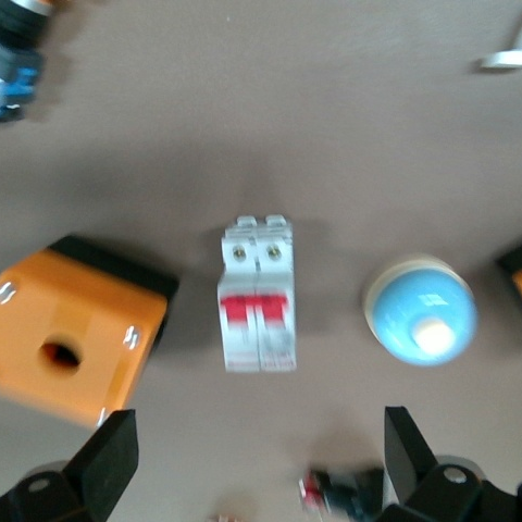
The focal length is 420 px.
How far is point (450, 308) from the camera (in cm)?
22.8
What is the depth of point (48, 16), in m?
0.20
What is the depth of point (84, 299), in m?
0.21
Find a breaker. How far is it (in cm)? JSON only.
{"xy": [258, 309], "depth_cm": 19.8}
